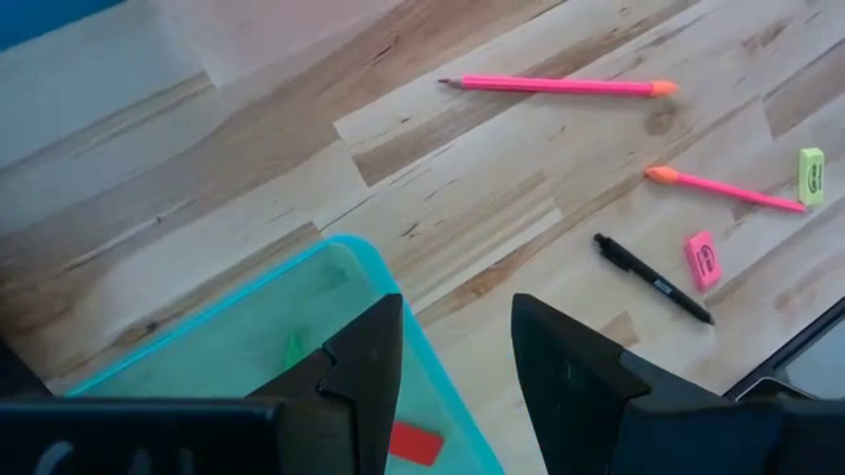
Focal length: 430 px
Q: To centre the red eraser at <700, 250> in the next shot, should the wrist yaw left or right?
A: right
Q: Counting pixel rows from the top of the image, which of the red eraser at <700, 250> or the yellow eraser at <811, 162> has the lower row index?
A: the yellow eraser
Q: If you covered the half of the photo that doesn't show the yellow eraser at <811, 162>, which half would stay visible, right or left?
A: right
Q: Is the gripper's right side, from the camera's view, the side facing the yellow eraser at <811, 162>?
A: yes
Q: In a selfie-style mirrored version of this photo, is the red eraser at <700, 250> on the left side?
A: yes
